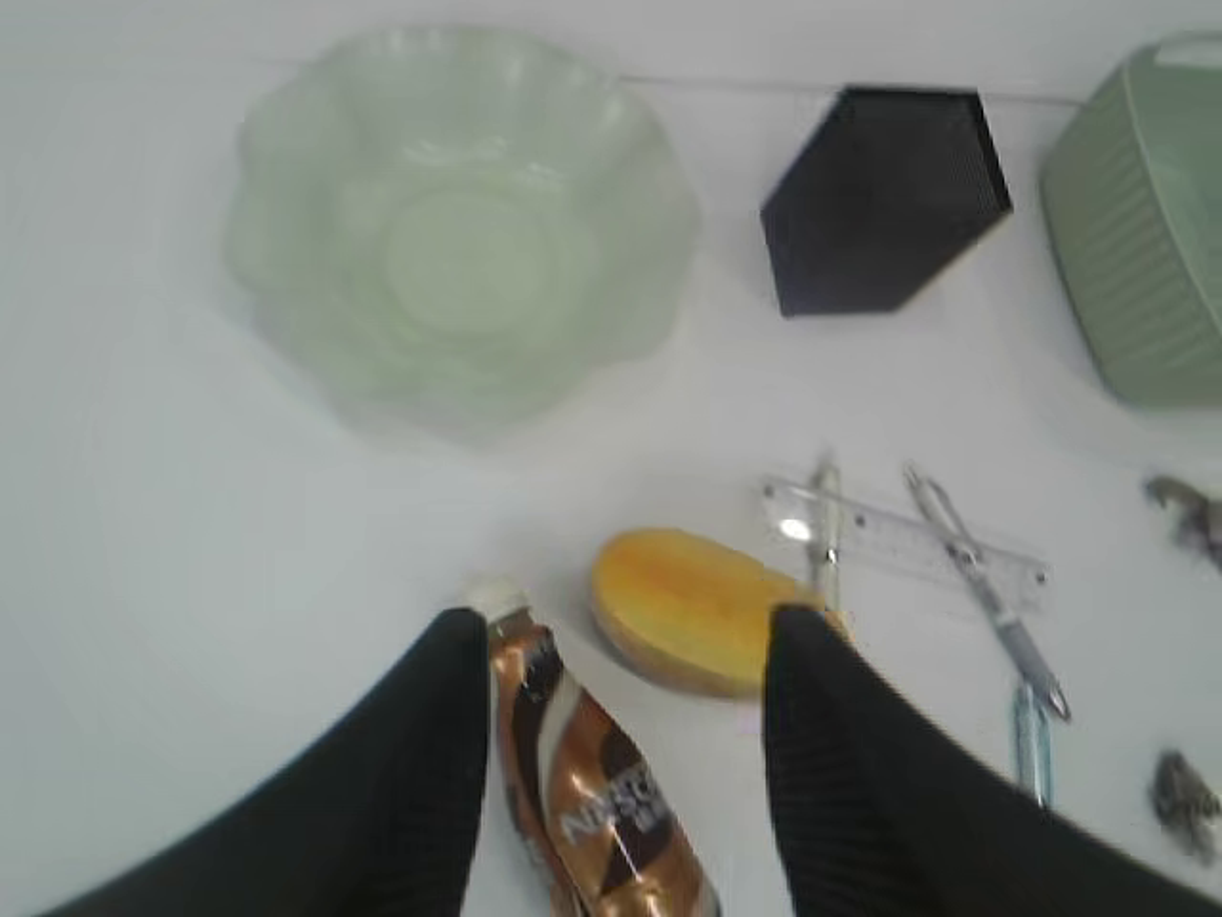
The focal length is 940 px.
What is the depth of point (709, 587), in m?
0.384
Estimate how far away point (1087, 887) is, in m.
0.064
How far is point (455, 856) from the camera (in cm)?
10.1
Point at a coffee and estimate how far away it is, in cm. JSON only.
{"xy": [594, 786], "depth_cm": 35.3}
